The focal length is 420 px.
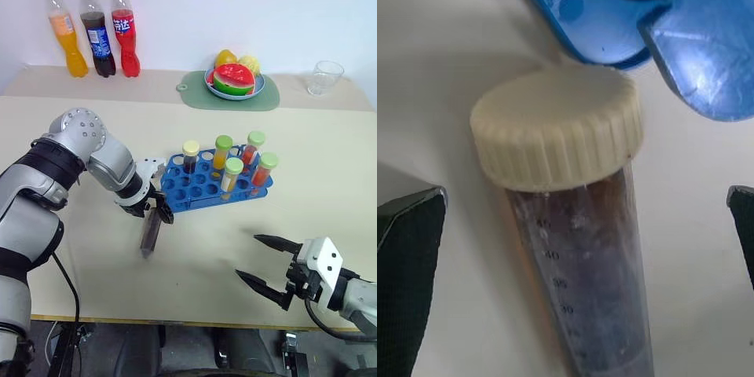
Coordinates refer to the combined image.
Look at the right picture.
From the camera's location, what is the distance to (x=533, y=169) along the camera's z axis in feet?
0.271

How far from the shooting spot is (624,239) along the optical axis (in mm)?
103

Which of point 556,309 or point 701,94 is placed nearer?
point 701,94

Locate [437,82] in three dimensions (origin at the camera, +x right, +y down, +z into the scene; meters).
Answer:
(-0.029, -0.025, 0.095)

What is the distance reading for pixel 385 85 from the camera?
90mm

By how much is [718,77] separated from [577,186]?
0.115ft

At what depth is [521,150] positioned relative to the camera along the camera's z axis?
0.266ft

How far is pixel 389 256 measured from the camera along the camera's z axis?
71mm

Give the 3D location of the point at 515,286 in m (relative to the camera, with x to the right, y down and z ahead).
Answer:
(-0.015, 0.030, 0.130)

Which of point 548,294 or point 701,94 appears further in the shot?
point 548,294

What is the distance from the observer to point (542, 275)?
0.106 metres

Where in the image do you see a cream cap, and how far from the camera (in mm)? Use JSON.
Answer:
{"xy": [559, 125], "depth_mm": 81}

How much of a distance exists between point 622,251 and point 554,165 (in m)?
0.033

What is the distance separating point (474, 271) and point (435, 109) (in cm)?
4.8

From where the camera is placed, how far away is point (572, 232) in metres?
0.094

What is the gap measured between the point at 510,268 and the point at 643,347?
45mm

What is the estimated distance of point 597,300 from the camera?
10.6 cm

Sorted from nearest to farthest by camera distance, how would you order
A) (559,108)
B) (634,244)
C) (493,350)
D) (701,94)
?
(701,94)
(559,108)
(634,244)
(493,350)
